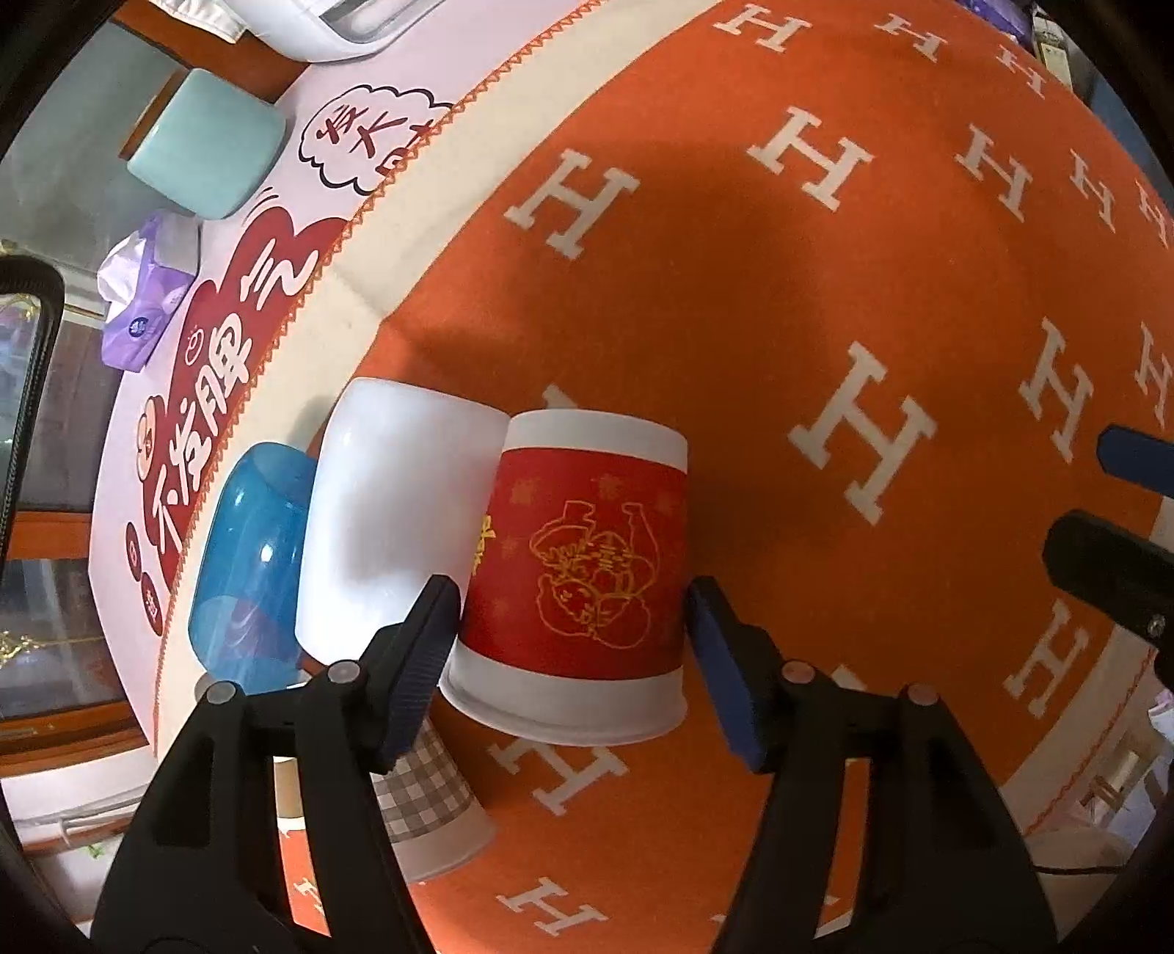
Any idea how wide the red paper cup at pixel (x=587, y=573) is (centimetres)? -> 5.3
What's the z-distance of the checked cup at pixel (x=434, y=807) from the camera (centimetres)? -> 12.6
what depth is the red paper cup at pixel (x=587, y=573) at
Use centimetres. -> 10.0
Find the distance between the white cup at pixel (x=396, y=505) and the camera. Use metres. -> 0.124
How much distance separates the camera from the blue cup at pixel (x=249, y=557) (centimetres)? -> 13.9
